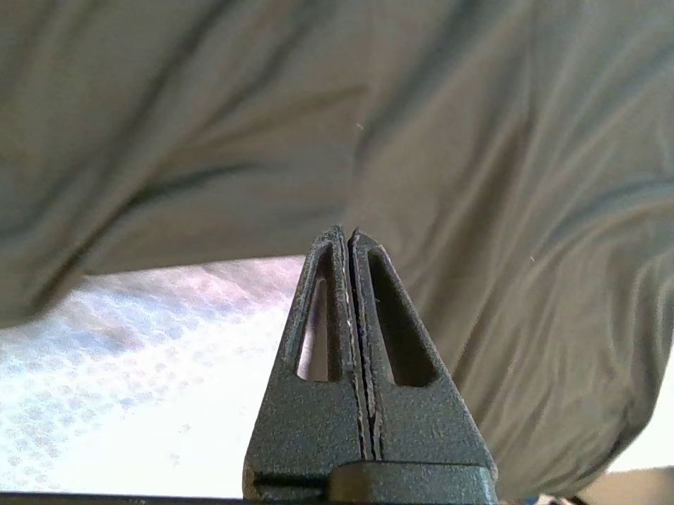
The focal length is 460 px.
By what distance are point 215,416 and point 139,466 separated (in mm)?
44

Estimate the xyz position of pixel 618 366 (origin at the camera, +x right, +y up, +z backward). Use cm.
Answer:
(26.2, -10.7, -44.5)

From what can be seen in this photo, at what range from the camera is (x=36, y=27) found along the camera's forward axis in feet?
0.483

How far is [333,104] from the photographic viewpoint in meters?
0.203

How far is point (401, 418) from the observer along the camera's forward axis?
0.077m

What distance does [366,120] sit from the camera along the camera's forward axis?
0.703 ft

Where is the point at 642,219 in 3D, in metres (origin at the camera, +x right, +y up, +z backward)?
(0.240, 0.026, -0.378)

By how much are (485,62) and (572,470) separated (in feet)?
1.406

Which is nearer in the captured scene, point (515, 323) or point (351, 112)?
point (351, 112)

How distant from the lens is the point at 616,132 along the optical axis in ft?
1.042

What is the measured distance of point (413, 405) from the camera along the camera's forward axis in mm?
79

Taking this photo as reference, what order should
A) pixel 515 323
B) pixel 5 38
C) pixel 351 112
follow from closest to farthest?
pixel 5 38, pixel 351 112, pixel 515 323

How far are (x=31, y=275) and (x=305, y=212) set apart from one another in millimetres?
112

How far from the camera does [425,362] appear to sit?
0.294ft

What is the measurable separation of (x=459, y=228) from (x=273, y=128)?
0.415 ft

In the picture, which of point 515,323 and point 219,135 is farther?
point 515,323

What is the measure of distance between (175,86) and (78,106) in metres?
0.035

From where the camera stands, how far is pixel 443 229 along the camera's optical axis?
26.2cm

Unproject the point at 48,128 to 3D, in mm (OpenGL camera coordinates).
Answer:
(-103, 44, -156)

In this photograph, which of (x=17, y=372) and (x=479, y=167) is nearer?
(x=17, y=372)

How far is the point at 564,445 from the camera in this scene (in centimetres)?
44.3

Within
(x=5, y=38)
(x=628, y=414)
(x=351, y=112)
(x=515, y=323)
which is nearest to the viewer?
(x=5, y=38)

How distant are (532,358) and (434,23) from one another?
0.255m
